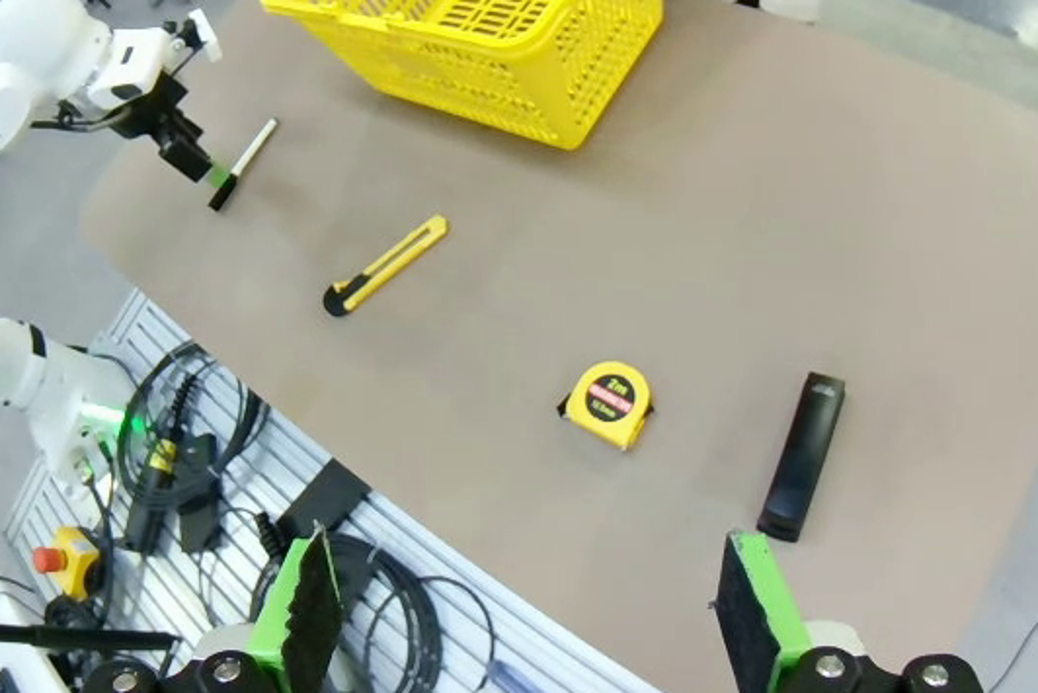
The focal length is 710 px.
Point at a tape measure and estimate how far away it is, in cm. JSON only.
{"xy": [611, 401], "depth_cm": 53.5}
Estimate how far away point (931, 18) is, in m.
1.619
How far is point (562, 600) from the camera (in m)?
0.512
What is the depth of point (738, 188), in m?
0.591
